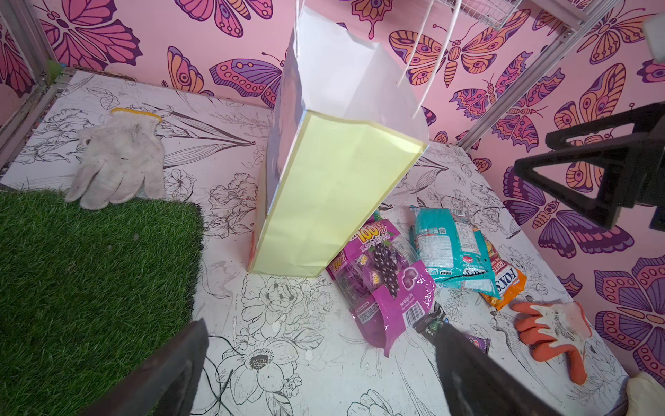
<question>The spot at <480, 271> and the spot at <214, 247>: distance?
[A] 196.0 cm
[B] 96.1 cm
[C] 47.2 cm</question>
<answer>C</answer>
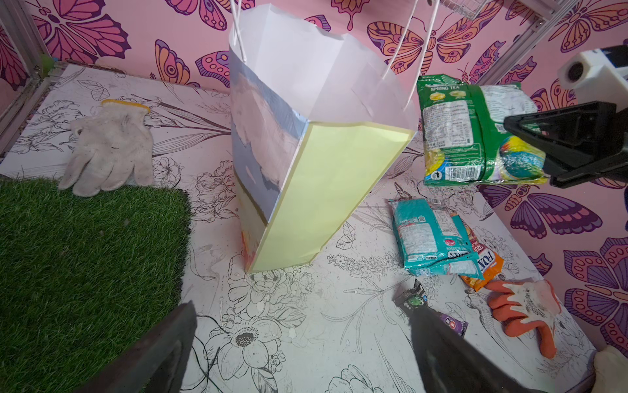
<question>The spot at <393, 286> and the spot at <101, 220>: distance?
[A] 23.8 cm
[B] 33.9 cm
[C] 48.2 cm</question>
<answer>C</answer>
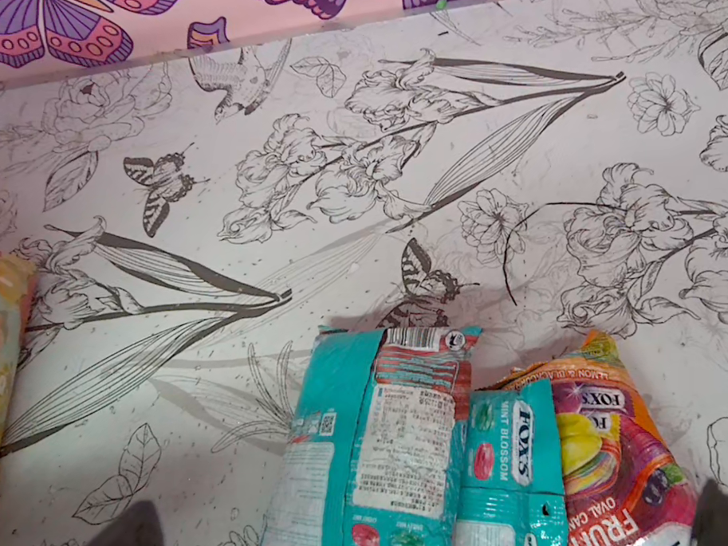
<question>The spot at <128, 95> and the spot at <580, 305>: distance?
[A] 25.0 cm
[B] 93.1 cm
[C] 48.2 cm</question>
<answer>C</answer>
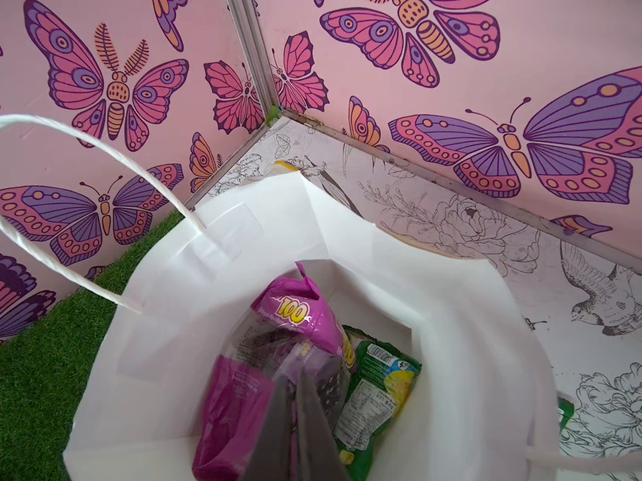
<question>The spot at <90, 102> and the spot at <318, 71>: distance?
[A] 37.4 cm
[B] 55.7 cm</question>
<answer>A</answer>
